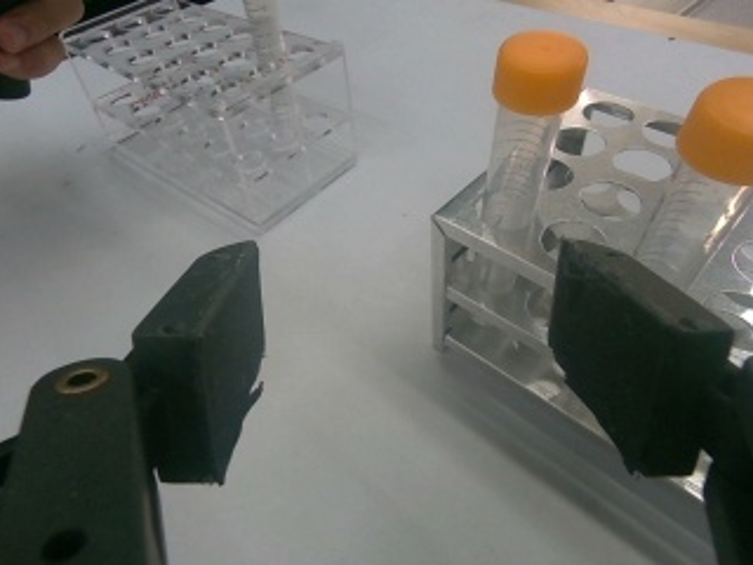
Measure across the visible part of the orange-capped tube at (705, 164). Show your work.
Actual size ~ 1.8 cm
Edge pixels: (675, 142), (749, 197)
Apparent size = sqrt((749 - 675)**2 + (197 - 142)**2) = 92 px
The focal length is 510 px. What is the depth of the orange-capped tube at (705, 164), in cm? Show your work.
Depth = focal length * actual size / apparent size = 510 * 1.8 / 92 = 10.0 cm
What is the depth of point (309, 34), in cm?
44.2
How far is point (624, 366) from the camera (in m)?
0.083
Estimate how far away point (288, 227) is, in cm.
27.6
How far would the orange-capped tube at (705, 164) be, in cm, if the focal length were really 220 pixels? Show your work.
Depth = focal length * actual size / apparent size = 220 * 1.8 / 92 = 4.3 cm
